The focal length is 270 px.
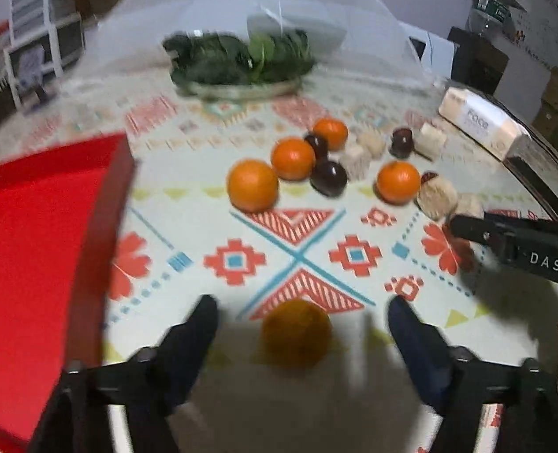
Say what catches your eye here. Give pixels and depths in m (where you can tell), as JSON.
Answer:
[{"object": "red tray", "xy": [19, 254]}, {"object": "lone orange", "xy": [297, 339], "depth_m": 0.114}]

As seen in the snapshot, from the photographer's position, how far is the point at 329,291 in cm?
15.5

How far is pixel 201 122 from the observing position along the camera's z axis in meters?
0.26

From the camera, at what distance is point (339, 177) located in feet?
0.63

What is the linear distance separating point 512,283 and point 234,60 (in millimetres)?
370

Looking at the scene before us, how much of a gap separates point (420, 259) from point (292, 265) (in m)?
0.09

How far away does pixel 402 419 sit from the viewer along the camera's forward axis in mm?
105

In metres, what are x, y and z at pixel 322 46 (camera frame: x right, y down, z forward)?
(0.064, -0.293, 0.368)

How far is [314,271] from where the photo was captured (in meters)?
0.16

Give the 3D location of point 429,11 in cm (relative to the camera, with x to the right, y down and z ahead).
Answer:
(82.2, -124.5, 99.7)

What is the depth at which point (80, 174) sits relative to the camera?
19.6cm

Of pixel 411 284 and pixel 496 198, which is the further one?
pixel 496 198

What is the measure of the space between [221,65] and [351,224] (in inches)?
8.96

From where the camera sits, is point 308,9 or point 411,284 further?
point 308,9

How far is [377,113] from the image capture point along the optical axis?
0.33 metres

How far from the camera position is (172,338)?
7.9 centimetres

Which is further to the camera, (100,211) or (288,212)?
(288,212)

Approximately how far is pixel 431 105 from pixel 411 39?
0.27m
